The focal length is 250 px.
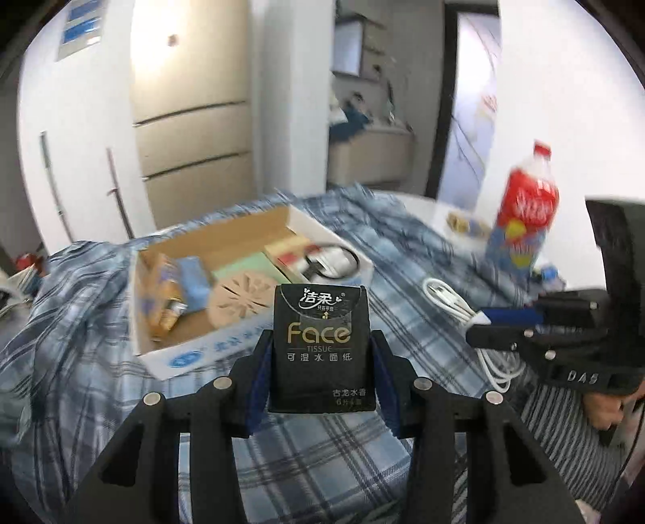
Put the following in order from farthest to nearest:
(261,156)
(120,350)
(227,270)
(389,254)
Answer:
(261,156), (389,254), (227,270), (120,350)

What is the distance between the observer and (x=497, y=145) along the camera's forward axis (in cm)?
43.2

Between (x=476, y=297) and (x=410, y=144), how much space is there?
5.904 feet

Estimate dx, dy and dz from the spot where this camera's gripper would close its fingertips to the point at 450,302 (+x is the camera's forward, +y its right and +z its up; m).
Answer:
(0.048, 0.103, 0.011)

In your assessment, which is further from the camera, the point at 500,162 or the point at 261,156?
the point at 261,156

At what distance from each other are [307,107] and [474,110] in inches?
50.06

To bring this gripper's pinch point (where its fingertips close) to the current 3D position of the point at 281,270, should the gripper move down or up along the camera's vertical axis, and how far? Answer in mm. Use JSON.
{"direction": "up", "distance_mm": 36}

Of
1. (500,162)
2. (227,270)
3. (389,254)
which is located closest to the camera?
(227,270)

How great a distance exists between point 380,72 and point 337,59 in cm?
40.8

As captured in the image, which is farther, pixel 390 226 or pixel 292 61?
pixel 292 61

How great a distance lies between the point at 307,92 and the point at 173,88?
694 millimetres

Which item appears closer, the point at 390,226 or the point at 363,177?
the point at 390,226

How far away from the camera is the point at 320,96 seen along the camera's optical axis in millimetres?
1112

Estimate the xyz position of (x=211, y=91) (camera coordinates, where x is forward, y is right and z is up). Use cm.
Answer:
(75.4, -46.4, 75.4)

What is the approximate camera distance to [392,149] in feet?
5.224

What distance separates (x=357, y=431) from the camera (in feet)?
0.508

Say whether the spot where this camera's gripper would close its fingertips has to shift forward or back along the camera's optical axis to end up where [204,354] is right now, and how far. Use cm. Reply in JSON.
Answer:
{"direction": "forward", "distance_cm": 5.0}

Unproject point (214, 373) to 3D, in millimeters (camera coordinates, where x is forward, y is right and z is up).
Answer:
(184, -92, -86)

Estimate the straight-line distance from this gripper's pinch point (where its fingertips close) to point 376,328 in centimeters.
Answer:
12.1

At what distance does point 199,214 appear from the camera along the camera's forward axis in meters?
1.046

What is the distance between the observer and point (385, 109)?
178.0cm

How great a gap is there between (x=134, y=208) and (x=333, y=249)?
1564 mm

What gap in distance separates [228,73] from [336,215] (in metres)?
0.916

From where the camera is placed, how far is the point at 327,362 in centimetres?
10.2

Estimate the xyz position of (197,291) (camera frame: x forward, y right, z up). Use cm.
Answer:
(23.0, -12.8, -2.0)

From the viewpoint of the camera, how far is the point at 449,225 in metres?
0.443

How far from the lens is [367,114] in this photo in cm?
178.5
